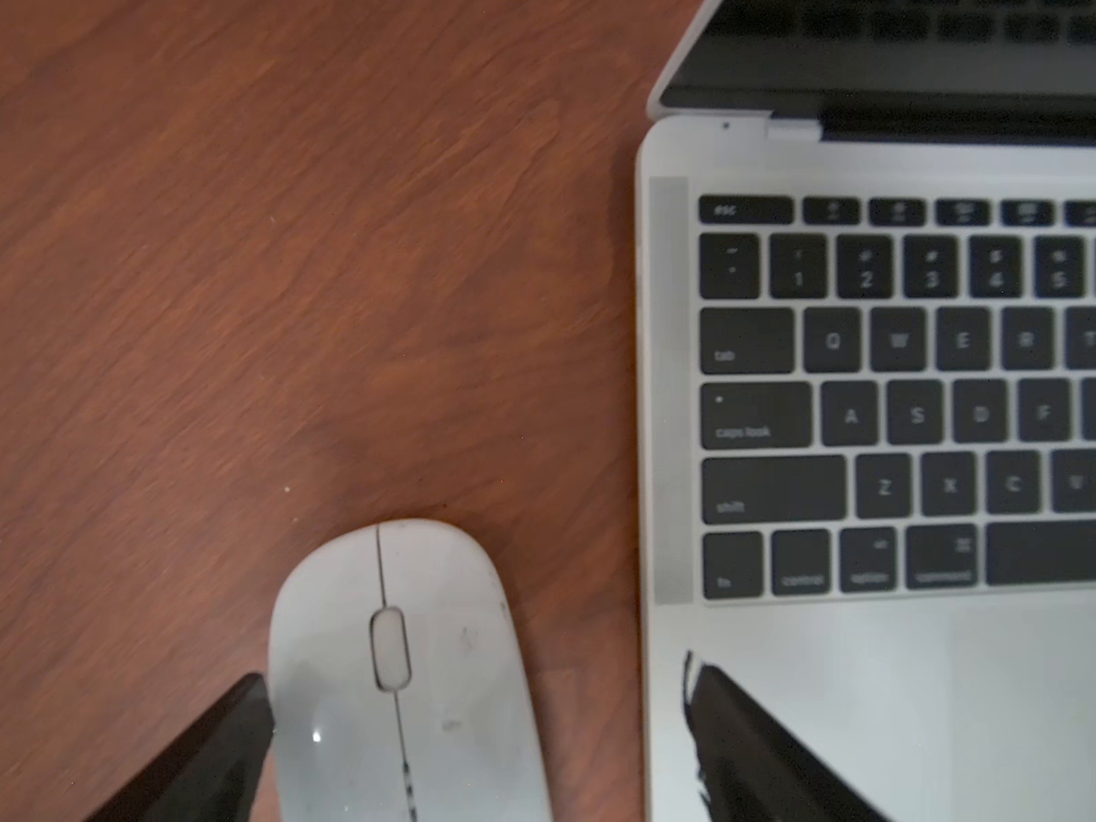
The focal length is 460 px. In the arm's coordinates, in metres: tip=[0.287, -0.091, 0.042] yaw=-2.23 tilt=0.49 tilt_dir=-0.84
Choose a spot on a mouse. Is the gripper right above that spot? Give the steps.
Mouse: at (406, 738)
Spot straight below the gripper: (480, 657)
Error right in the picture ≈ -0.016 m
Error up in the picture ≈ -0.014 m
Picture right, in the arm's axes = (cos(yaw), sin(yaw)) = (cos(-2.23), sin(-2.23)) = (-0.612, -0.790)
Picture up, in the arm's axes = (-sin(yaw), cos(yaw)) = (0.790, -0.612)
Move = error right · picture right + error up · picture up = -0.016 · (-0.612, -0.790) + (-0.014) · (0.790, -0.612) = (-0.001, 0.021) m
Target = tip + move = (0.287, -0.091) + (-0.001, 0.021) = (0.286, -0.070) m
Distance to move = √((-0.001)² + 0.021²) = 0.021 m
Lined up (within 0.02 m)? 0.021 ≥ 0.02, so no
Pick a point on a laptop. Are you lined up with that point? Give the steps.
Laptop: at (894, 161)
Spot straight below the gripper: (480, 657)
Error right in the picture ≈ 0.116 m
Error up in the picture ≈ 0.118 m
Picture right, in the arm's axes = (cos(yaw), sin(yaw)) = (cos(-2.23), sin(-2.23)) = (-0.612, -0.790)
Picture up, in the arm's axes = (-sin(yaw), cos(yaw)) = (0.790, -0.612)
Move = error right · picture right + error up · picture up = 0.116 · (-0.612, -0.790) + 0.118 · (0.790, -0.612) = (0.022, -0.164) m
Target = tip + move = (0.287, -0.091) + (0.022, -0.164) = (0.309, -0.255) m
Distance to move = √(0.022² + (-0.164)²) = 0.165 m
Lined up (within 0.02 m)? 0.165 ≥ 0.02, so no
